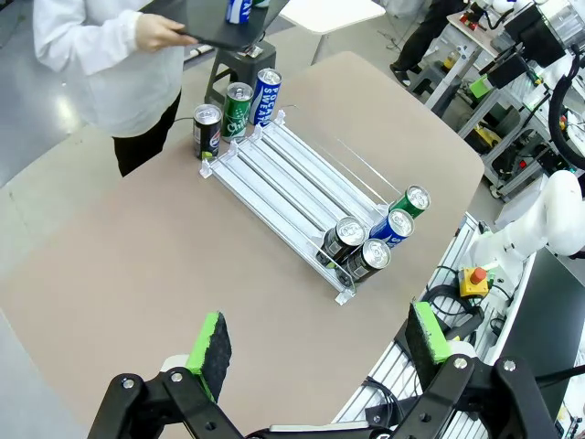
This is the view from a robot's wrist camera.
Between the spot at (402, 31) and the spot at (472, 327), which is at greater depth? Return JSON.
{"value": "spot at (402, 31)"}

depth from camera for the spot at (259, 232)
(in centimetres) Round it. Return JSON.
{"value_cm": 62}

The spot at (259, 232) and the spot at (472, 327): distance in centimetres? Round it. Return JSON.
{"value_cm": 61}

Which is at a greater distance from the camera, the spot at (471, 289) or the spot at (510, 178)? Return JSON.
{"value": "spot at (510, 178)"}

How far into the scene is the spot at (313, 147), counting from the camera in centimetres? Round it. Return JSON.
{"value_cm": 75}

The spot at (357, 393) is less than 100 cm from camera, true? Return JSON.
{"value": true}

